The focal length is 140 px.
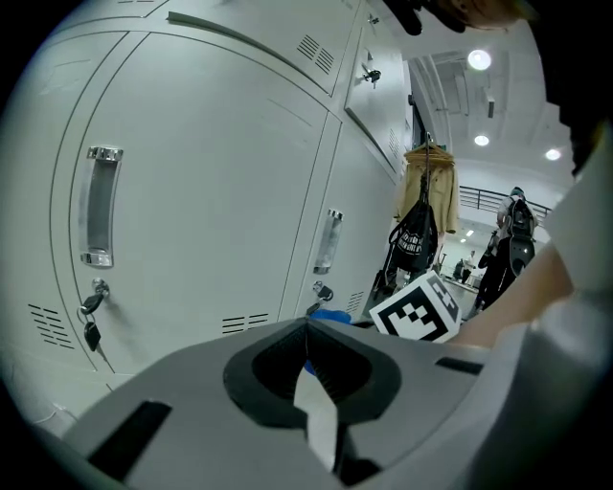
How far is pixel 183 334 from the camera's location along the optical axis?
12.7 cm

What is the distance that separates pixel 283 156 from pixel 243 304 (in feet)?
0.625

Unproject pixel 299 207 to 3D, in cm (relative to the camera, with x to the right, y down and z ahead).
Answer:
(-0.9, -5.3, 18.5)

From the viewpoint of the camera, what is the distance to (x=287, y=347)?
0.078m

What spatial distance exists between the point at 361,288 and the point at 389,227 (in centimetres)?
19.6

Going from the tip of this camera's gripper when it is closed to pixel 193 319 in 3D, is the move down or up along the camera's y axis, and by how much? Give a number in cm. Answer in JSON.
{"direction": "down", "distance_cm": 3.0}

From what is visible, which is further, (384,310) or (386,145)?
(386,145)

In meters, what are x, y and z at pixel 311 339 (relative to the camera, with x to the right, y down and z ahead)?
(0.004, 0.066, 0.093)

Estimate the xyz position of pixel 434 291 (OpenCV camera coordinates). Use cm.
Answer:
(11.7, 4.0, 10.4)

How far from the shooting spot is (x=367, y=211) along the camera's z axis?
29.0 cm

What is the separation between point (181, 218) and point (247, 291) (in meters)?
0.111

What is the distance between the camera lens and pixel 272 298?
196 mm

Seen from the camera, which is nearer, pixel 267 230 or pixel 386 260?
pixel 267 230

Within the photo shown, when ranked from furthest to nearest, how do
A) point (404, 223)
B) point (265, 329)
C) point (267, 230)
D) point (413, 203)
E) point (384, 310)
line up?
point (413, 203) → point (404, 223) → point (267, 230) → point (384, 310) → point (265, 329)

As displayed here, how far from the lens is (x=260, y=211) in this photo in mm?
155

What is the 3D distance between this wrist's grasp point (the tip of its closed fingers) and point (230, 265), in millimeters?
105

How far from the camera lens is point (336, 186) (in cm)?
21.7

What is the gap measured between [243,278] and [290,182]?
0.129 metres

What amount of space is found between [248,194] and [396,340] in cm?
17.4

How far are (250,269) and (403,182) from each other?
1621mm

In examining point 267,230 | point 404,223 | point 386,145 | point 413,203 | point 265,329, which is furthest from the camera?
point 413,203

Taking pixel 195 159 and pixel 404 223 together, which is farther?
pixel 404 223

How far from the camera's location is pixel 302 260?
0.696 ft

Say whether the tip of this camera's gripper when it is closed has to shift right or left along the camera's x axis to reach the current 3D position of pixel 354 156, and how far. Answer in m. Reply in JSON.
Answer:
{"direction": "right", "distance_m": 0.079}

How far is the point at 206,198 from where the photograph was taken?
118 millimetres

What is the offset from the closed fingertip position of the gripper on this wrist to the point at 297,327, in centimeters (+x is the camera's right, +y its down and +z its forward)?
(-1.4, 0.1, -2.0)

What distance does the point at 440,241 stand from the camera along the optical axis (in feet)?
3.205
